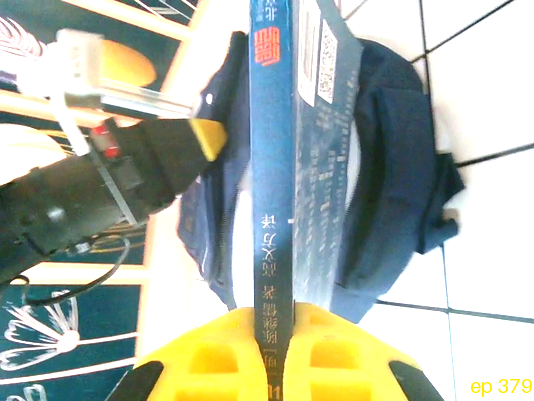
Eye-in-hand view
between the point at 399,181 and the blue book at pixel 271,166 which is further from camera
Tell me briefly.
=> The point at 399,181 lies farther out.
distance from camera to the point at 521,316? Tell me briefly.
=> Close to 0.189 m.
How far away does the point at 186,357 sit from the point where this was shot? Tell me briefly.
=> Maybe 0.064 m.
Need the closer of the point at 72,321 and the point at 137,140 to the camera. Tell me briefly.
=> the point at 137,140
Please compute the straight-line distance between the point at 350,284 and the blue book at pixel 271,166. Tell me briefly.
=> Looks like 0.194 m.
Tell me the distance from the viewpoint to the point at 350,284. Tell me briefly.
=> 0.239 m or so.
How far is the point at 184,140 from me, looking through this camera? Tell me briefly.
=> I'd say 0.236 m.
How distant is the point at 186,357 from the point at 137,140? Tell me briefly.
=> I get 0.180 m.
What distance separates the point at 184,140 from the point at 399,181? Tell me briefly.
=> About 0.152 m.
